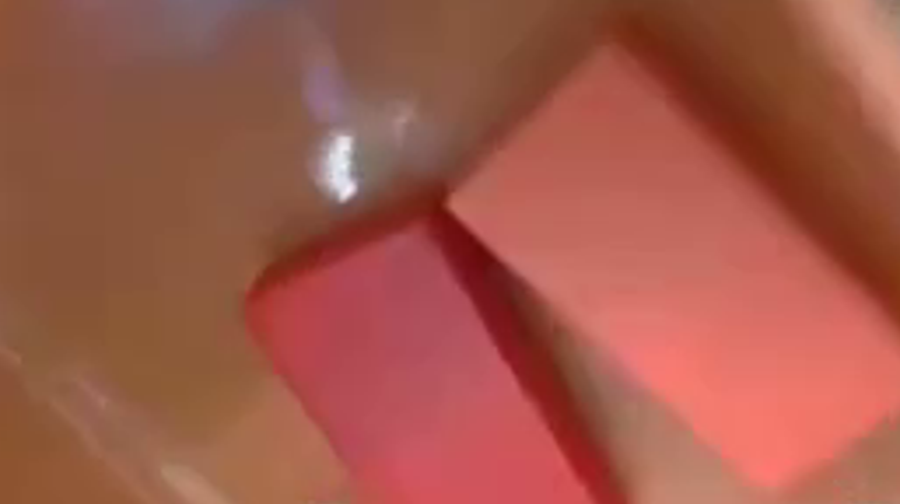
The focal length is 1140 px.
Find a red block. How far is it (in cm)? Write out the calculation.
Pixel: (439, 418)
Opposite edges: (354, 481), (550, 358)
Apparent span = √((550 − 354)² + (481 − 358)²) = 231 px
Physical span ≈ 3.3 cm
Depth = focal length × physical span ÷ apparent span = 1140 × 3.3 ÷ 231 = 16.3 cm
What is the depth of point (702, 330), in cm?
14.3
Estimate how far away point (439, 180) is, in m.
0.158
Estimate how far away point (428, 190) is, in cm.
15.7
